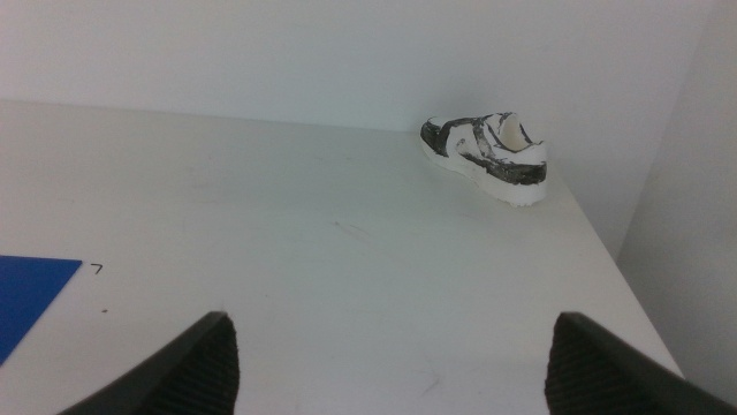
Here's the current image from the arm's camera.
The shoe sits on which side of the fingers, left or right? Use a full sentence.
With respect to the fingers, the shoe is located on the right.
Tell me the distance between the camera and the shoe. Use a full sentence.
Looking through the camera, the shoe is about 51.5 cm away.
